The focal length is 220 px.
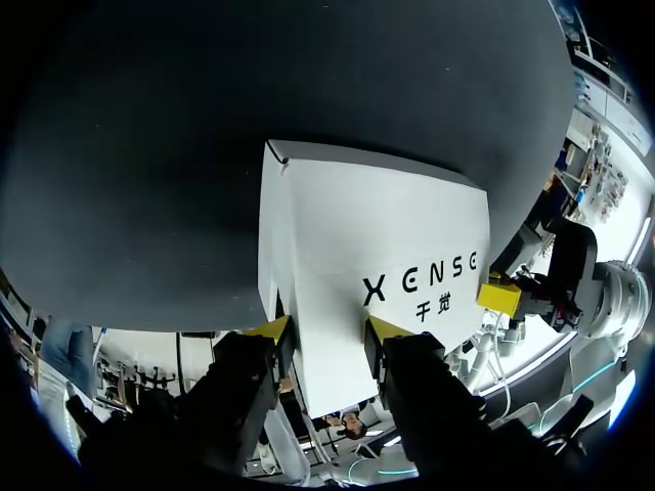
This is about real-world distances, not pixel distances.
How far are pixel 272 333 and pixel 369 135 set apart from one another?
0.136 metres

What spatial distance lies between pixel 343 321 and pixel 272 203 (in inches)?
2.99

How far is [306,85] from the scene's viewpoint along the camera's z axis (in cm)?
9.9

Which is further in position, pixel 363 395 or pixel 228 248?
pixel 228 248

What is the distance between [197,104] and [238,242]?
0.346 ft

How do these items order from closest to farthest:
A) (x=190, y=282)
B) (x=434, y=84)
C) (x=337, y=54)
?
(x=337, y=54) → (x=434, y=84) → (x=190, y=282)

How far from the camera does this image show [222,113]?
3.66 inches

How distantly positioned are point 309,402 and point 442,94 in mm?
245

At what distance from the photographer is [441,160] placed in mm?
172

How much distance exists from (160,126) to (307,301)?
0.419 ft

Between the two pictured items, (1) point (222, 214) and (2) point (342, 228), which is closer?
(2) point (342, 228)

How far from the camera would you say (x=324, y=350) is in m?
0.110

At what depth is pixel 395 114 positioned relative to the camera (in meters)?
0.129

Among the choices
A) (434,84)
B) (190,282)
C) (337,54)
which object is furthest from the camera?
(190,282)

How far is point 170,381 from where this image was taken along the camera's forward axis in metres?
2.088

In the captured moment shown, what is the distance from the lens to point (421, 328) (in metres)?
0.147

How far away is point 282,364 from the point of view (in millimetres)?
89

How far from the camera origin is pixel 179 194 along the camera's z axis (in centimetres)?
11.3

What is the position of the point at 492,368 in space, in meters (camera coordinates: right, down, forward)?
(1.323, 1.043, 1.137)

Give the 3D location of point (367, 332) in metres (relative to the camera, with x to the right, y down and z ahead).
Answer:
(0.021, 0.050, 0.108)

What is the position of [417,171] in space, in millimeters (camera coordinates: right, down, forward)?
(58, -46, 130)

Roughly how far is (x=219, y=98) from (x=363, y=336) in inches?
6.26

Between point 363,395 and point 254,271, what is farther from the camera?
point 254,271
